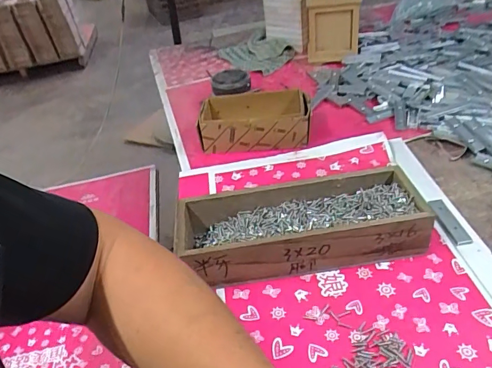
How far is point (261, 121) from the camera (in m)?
0.719
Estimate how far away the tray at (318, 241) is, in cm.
51.7
